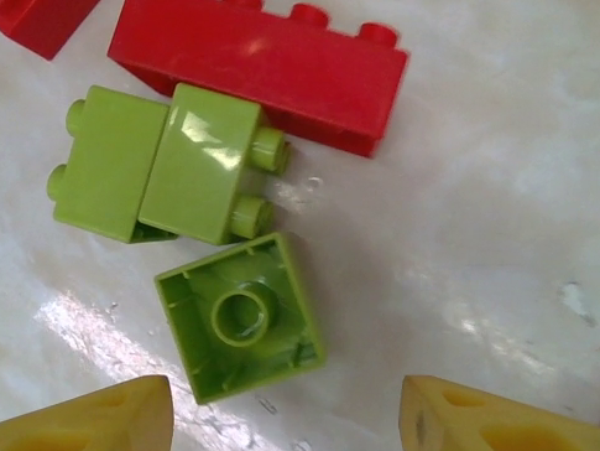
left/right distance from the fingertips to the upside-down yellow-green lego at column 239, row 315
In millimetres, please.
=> 12 to the left
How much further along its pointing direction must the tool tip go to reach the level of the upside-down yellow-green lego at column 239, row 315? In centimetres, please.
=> 3.2
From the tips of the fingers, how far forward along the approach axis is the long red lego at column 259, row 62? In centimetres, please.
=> 3.9
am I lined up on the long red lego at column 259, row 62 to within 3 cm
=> no
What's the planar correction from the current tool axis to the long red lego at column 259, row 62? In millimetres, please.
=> 6 to the left / 57 up
